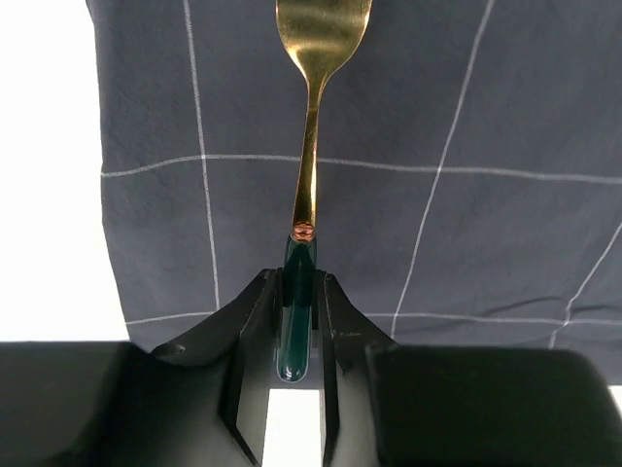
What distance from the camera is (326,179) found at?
0.521 ft

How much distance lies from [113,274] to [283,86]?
11.3 centimetres

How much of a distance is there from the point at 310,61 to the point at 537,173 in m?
0.12

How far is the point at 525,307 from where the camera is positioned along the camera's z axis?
0.21 m

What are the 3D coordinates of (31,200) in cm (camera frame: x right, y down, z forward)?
(-11.8, -1.5, 15.9)

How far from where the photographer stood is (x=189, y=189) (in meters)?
0.15

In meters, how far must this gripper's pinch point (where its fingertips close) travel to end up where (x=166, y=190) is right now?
0.06

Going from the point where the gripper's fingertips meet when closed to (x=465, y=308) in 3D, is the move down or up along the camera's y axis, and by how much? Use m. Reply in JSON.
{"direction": "down", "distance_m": 0.023}

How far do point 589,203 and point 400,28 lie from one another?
0.12 m

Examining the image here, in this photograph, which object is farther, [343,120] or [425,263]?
[425,263]

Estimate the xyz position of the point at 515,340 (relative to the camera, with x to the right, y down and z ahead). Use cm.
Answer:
(12.1, 6.1, 22.5)

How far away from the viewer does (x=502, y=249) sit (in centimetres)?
18.7

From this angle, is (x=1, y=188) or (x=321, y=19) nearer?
(x=321, y=19)

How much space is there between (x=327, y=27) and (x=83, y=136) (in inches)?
4.08

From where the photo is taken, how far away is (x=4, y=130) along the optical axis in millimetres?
141

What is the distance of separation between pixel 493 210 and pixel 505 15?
8.0 cm

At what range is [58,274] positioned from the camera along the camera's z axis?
18.3cm

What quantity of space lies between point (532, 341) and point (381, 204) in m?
0.14

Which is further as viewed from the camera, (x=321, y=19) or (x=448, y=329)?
(x=448, y=329)

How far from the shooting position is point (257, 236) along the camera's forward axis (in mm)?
173

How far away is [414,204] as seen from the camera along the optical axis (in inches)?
6.65

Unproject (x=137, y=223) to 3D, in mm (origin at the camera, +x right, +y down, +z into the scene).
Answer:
(-72, -6, 159)

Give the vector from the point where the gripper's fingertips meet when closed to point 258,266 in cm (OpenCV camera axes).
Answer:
(-1.9, -0.3, 3.4)

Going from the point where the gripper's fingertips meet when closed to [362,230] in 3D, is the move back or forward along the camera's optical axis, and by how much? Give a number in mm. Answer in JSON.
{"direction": "forward", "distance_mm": 26}

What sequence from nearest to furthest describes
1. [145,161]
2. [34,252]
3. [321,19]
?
[321,19], [145,161], [34,252]

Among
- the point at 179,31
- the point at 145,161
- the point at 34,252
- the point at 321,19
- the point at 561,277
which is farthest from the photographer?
the point at 561,277

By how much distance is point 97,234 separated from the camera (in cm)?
17.1
